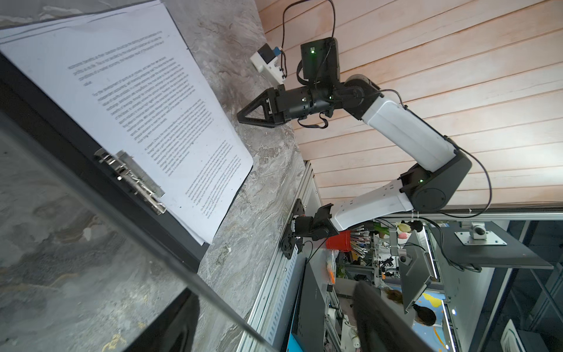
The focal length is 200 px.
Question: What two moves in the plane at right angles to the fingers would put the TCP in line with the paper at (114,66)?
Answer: Left by 195 mm, then up by 97 mm.

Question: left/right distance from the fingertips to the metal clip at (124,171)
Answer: Left by 182 mm.

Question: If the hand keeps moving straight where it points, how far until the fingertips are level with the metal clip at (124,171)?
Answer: 160 mm.

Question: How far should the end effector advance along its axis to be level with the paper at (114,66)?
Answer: 216 mm.

